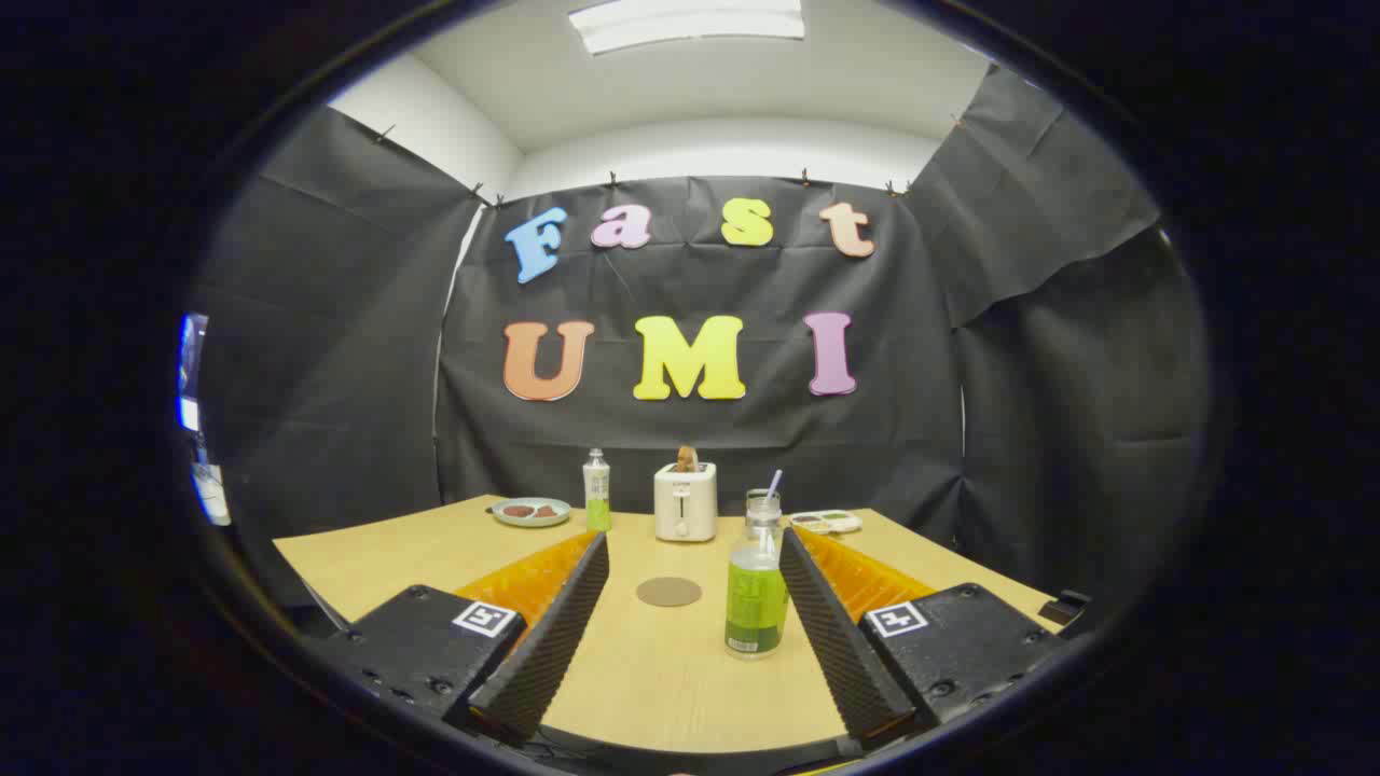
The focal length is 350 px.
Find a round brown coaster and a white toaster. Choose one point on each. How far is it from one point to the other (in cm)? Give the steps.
Round brown coaster: at (668, 591), depth ≈ 41.3 cm
White toaster: at (686, 503), depth ≈ 65.4 cm
Offset in the image plane ≈ 7.3 cm
Depth offset = 65.4 − 41.3 = 24.1 cm
Distance = √(offset in the image plane² + depth offset²) = √(7.3² + 24.1²) = 25.2 cm
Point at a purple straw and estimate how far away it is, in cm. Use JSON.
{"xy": [775, 482], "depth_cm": 79.2}
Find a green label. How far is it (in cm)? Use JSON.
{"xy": [757, 591], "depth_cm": 24.8}
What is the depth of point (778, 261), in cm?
108.0
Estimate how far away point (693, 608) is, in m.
0.36
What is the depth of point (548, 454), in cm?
98.5
